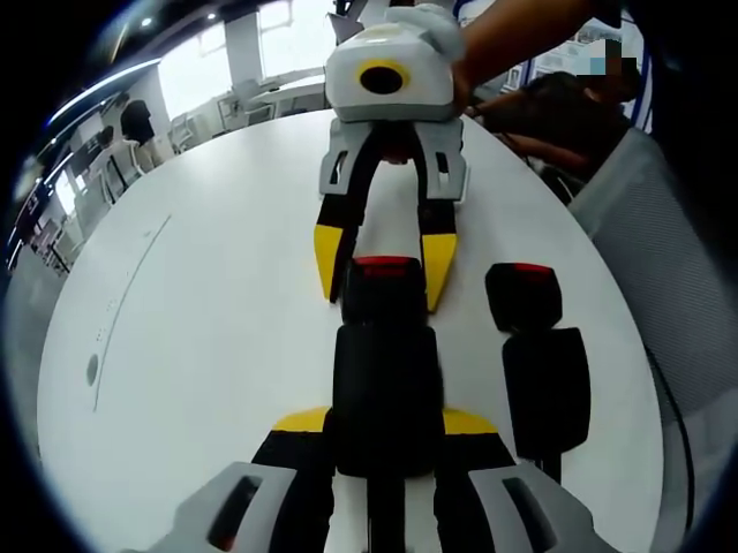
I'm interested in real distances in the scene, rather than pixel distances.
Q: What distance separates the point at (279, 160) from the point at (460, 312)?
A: 32.6cm
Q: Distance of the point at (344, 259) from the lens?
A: 15.6cm
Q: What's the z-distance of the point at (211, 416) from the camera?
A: 11.3cm
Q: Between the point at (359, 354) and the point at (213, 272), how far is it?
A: 16.1cm
